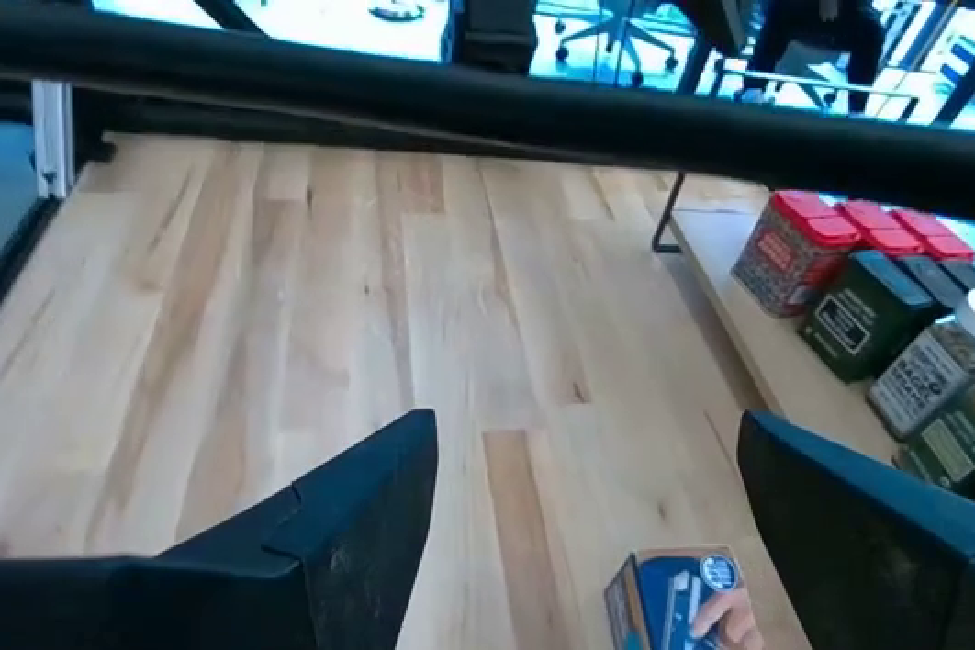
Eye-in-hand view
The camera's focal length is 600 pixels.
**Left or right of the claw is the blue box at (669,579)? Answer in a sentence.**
Aligning the TCP with the blue box requires a shift to the right.

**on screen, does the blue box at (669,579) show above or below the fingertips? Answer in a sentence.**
In the image, the blue box at (669,579) is below the fingertips.

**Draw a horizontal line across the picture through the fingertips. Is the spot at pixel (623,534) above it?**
No.

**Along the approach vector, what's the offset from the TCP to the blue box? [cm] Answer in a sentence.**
Along the tool axis, the blue box sits beyond the tool tip by 14.0 centimetres.

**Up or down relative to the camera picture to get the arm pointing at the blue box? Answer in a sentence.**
To point straight at the blue box, the robot's hand shifts in its camera picture down.

